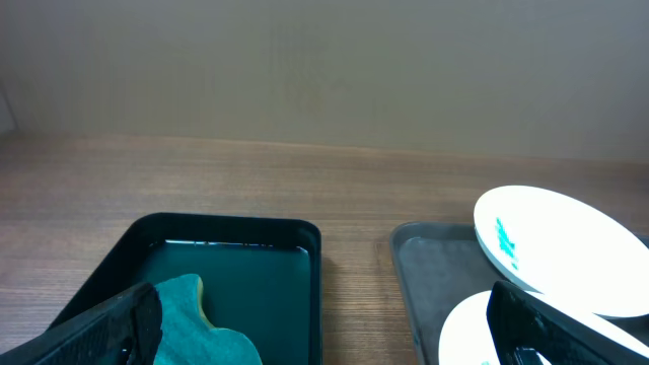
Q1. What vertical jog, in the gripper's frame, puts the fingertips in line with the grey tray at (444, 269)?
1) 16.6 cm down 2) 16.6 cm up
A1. 1

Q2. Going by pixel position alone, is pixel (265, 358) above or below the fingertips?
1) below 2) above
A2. 1

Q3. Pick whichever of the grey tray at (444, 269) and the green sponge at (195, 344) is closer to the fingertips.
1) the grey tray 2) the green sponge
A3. 2

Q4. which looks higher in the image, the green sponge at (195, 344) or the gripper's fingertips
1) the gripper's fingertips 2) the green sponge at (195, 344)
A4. 1

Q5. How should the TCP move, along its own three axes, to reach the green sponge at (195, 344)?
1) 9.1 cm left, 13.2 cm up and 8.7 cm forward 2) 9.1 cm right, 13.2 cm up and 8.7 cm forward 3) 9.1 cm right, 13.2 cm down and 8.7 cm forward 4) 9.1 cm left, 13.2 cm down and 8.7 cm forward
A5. 4

